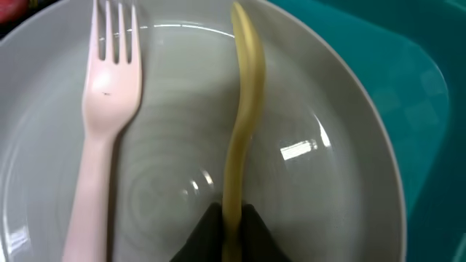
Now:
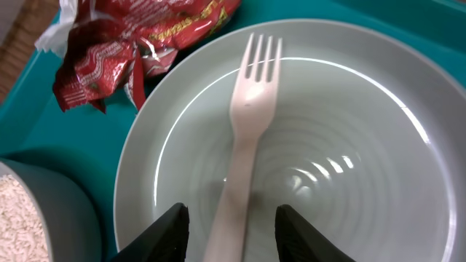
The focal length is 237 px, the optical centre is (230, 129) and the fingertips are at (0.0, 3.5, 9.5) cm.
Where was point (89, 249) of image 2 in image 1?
out of view
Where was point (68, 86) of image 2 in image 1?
out of view
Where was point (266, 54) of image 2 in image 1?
[119, 24]
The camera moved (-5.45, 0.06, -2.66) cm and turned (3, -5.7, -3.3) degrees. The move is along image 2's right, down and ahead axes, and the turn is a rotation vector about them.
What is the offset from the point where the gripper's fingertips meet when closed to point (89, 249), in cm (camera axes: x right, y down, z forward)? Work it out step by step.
Match in image 1: out of view, so can't triangulate
Estimated depth ≈ 12.8 cm
Right of the camera ≈ -7.8 cm
Down from the camera ≈ 6.6 cm
Offset = (right, down, depth) − fingertips = (-7.8, 6.6, 12.8) − (0.0, 3.5, 9.5) = (-7.8, 3.1, 3.3) cm
Between the fingers? no
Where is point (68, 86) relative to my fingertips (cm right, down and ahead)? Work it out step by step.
Match in image 1: out of view, so can't triangulate
Estimated depth ≈ 12.7 cm
Right of the camera ≈ -8.8 cm
Down from the camera ≈ -2.4 cm
Offset = (right, down, depth) − fingertips = (-8.8, -2.4, 12.7) − (0.0, 3.5, 9.5) = (-8.8, -5.9, 3.2) cm
Between the fingers? no
